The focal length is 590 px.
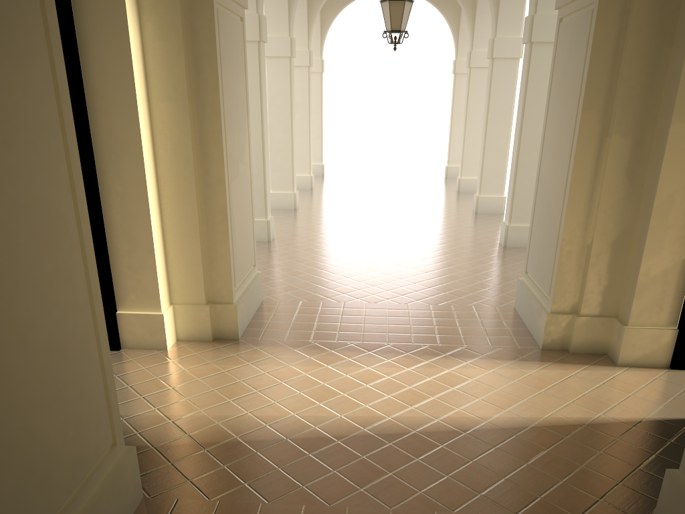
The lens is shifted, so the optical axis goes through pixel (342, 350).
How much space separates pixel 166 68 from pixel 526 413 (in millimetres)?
4788

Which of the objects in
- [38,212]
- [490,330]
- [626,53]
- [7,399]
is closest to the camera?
[7,399]

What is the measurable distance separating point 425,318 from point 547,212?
1.95m

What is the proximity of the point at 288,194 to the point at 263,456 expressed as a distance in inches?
456

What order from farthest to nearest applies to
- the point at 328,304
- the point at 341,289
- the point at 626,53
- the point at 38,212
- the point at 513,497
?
the point at 341,289 → the point at 328,304 → the point at 626,53 → the point at 513,497 → the point at 38,212

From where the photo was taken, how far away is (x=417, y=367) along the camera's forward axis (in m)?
6.20

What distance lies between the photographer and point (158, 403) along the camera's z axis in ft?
17.7

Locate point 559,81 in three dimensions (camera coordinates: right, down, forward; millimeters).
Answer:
(2414, -2993, 6516)

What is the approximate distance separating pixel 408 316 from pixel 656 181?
3.21m

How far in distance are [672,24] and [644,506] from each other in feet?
14.3

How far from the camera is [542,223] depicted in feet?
22.9

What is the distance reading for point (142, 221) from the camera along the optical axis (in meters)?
6.06

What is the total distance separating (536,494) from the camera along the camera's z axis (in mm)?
4200

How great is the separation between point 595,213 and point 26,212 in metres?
5.39

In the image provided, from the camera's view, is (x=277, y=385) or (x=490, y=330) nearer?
(x=277, y=385)

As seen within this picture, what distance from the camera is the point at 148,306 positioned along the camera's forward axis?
643 cm

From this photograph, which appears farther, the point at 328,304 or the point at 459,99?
the point at 459,99

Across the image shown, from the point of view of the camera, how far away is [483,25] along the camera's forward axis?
1666 cm

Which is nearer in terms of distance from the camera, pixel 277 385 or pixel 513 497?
pixel 513 497

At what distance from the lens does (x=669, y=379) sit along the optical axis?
599cm

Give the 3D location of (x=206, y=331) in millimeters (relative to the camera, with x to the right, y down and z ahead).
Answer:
(-1578, -219, 6793)

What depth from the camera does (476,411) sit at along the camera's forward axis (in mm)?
5338

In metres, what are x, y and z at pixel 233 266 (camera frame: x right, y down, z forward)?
(-1.25, -0.97, 6.76)
